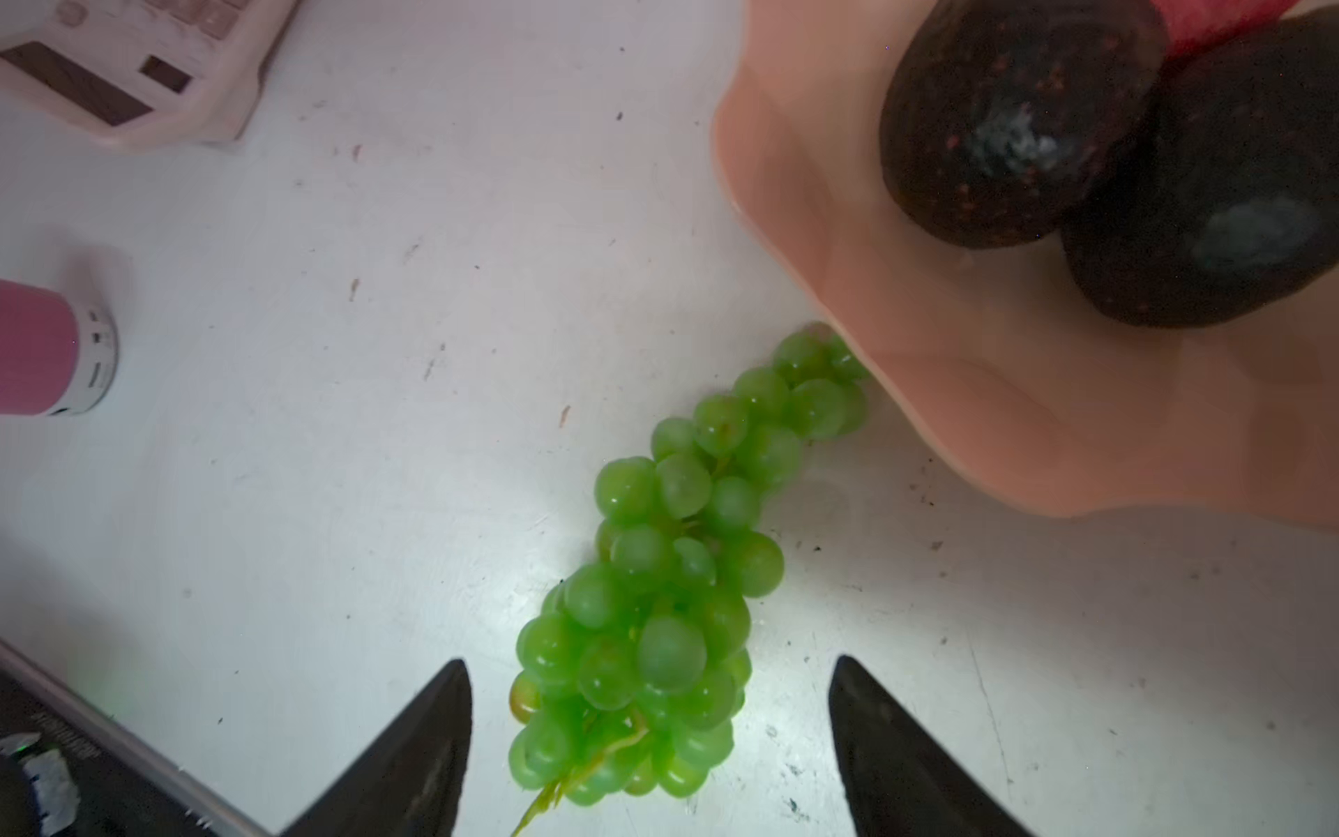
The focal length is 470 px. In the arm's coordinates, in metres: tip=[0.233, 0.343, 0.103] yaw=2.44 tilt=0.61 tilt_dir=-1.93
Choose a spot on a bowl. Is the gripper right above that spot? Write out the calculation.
Bowl: pixel (1081, 411)
Going straight down, the gripper lands at: (668, 631)
Error right in the image ≈ 0.114 m
Error up in the image ≈ 0.054 m
Image right, in the arm's axes = (cos(yaw), sin(yaw)) = (cos(2.44), sin(2.44)) = (-0.764, 0.645)
Image up, in the arm's axes = (-sin(yaw), cos(yaw)) = (-0.645, -0.764)
Move = error right · image right + error up · image up = 0.114 · (-0.764, 0.645) + 0.054 · (-0.645, -0.764) = (-0.122, 0.032) m
Target = tip + move = (0.233, 0.343) + (-0.122, 0.032) = (0.111, 0.375) m
Length of the move = √((-0.122)² + 0.032²) = 0.126 m
Lined up (within 0.02 m)? 0.126 ≥ 0.02, so no
